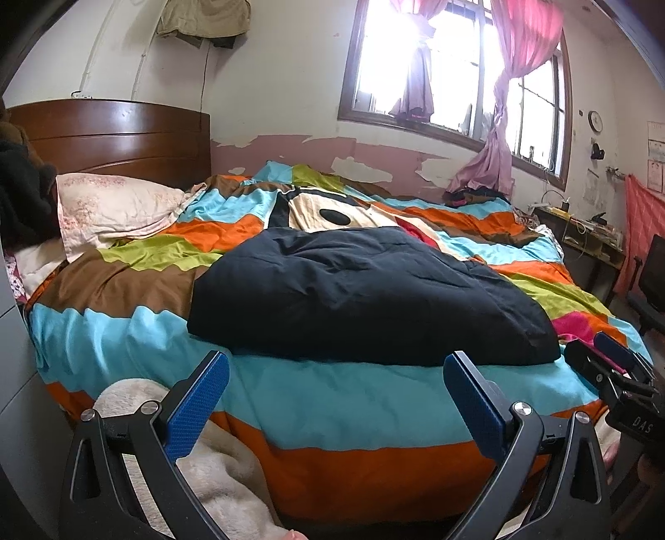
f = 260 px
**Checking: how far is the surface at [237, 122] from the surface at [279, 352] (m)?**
1.674

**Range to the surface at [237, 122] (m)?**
1.358

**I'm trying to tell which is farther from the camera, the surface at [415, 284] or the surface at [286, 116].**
surface at [286, 116]

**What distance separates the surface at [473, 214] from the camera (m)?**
1.232

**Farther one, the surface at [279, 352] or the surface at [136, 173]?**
surface at [136, 173]

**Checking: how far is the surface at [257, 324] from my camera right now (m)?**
0.240

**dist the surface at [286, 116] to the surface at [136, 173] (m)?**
0.960

